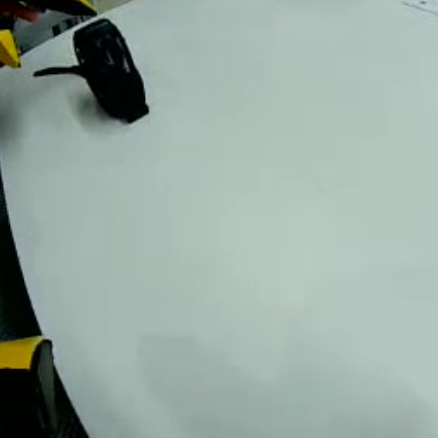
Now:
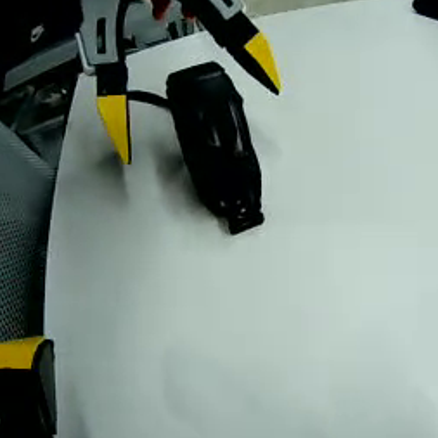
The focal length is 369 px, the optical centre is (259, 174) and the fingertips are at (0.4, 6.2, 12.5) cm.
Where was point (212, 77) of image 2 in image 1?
[102, 25]
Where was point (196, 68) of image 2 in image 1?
[91, 24]
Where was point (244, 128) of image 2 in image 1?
[128, 53]
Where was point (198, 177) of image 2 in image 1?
[100, 94]
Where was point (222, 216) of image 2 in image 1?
[123, 117]
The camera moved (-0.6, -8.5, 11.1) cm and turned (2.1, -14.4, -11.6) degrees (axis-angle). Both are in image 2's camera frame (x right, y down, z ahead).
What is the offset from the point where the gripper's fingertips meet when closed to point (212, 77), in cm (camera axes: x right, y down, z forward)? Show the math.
Match in image 1: (102, 25)
Lens distortion: too large to triangulate
Estimated depth ~ 22.4 cm
Right of the camera ~ -3.0 cm
Down from the camera ~ -6.1 cm
From the fingertips = (right, down, depth) - fingertips = (-3.0, -6.1, 22.4) - (0.4, 6.2, 12.5) = (-3.4, -12.3, 9.9) cm
Would closing now pinch that exact spot? no
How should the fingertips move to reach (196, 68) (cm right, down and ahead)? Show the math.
Match in image 1: (91, 24)
Lens distortion: too large to triangulate
Estimated depth ~ 23.8 cm
Right of the camera ~ -4.2 cm
Down from the camera ~ -7.1 cm
From the fingertips = (right, down, depth) - fingertips = (-4.2, -7.1, 23.8) - (0.4, 6.2, 12.5) = (-4.6, -13.3, 11.3) cm
Would closing now pinch that exact spot? no
